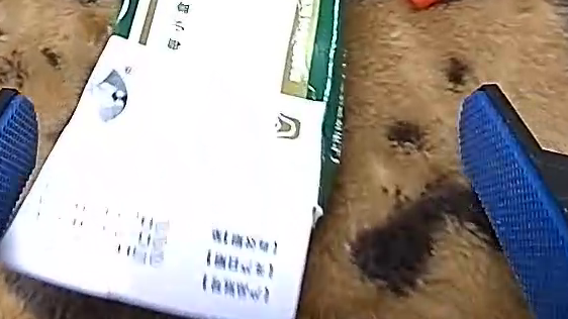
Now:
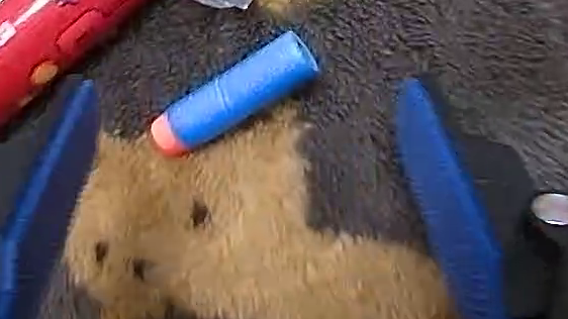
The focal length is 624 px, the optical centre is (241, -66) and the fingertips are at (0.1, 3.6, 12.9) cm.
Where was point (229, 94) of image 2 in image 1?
out of view
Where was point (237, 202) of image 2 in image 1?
[498, 55]
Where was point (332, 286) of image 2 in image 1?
out of view
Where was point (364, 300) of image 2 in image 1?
out of view
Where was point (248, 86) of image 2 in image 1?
out of view
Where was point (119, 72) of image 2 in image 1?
out of view
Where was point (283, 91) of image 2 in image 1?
out of view
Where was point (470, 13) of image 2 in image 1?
out of view
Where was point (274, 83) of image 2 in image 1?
out of view
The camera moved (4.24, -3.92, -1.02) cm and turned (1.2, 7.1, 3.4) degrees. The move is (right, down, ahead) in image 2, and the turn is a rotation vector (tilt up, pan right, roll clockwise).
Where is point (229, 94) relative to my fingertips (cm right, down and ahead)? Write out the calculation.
Match in image 1: out of view, so can't triangulate
Depth by eye ~ 14.7 cm
Right of the camera = (x - centre x) * depth / focal length = (229 - 241) * 14.7 / 624 = -0.3 cm
Down from the camera = (y - centre y) * depth / focal length = (94 - (-66)) * 14.7 / 624 = 3.8 cm
From the fingertips = (right, down, depth) - fingertips = (-0.3, 3.8, 14.7) - (0.1, 3.6, 12.9) = (-0.4, 0.2, 1.8) cm
Between the fingers? no
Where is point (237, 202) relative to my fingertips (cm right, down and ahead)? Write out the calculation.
Match in image 1: (498, 55)
Lens distortion: too large to triangulate
Depth by eye ~ 14.1 cm
Right of the camera ~ -0.1 cm
Down from the camera ~ 6.5 cm
From the fingertips = (right, down, depth) - fingertips = (-0.1, 6.5, 14.1) - (0.1, 3.6, 12.9) = (-0.2, 2.9, 1.2) cm
Between the fingers? no
